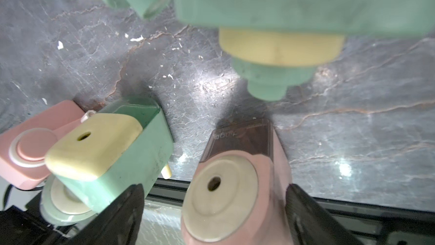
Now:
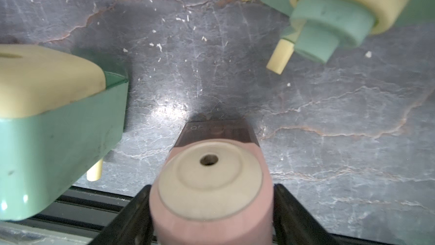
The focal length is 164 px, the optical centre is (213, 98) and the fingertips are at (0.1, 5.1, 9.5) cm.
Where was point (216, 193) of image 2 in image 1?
[218, 217]
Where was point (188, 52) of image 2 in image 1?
[192, 72]
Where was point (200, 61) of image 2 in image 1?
[205, 77]
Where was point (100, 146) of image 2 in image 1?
[157, 163]
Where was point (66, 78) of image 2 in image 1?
[113, 141]
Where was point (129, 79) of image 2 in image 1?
[161, 107]
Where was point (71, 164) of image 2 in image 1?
[141, 184]
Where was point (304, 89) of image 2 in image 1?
[326, 70]
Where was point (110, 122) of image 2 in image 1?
[158, 145]
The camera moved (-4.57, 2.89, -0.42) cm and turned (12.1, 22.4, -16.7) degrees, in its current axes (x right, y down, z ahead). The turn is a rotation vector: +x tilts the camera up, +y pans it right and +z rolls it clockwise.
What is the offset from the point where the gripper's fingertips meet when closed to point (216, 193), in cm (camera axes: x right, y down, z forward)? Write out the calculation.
Match in image 1: (218, 217)
Lens distortion: small
With the camera's turn undone = (218, 217) rotated by (-12.1, -22.4, 16.7) degrees = (89, 286)
Disparity in x = 89 − 216 = -127 px
Pixels from centre = 89 − 213 = -124 px
Depth = (focal length × move right − pixels from centre × move ahead) ÷ disparity = (164 × (-4.57) − (-124) × (-0.42)) ÷ (-127) = (-749.48 − 52.08) ÷ (-127) = -801.56 ÷ (-127) = 6.3 cm
Right of the camera ≈ 0.1 cm
Down from the camera ≈ 3.4 cm
From the fingertips = (right, down, depth) − fingertips = (0.1, 3.4, 6.3) − (0.1, 5.1, 9.5) = (0.0, -1.7, -3.2) cm
Is that point where the fingertips would close? no
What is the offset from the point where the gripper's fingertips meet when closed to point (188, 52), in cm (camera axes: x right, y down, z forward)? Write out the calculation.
Match in image 1: (192, 72)
Lens distortion: small
With the camera's turn undone = (192, 72) rotated by (-12.1, -22.4, 16.7) degrees = (126, 90)
Disparity in x = 126 − 188 = -62 px
Pixels from centre = 126 − 213 = -87 px
Depth = (focal length × move right − pixels from centre × move ahead) ÷ disparity = (164 × (-4.57) − (-87) × (-0.42)) ÷ (-62) = (-749.48 − 36.54) ÷ (-62) = -786.02 ÷ (-62) = 12.7 cm
Right of the camera ≈ -2.0 cm
Down from the camera ≈ -3.4 cm
From the fingertips = (right, down, depth) − fingertips = (-2.0, -3.4, 12.7) − (0.1, 5.1, 9.5) = (-2.1, -8.5, 3.2) cm
Is that point where the fingertips would close? no
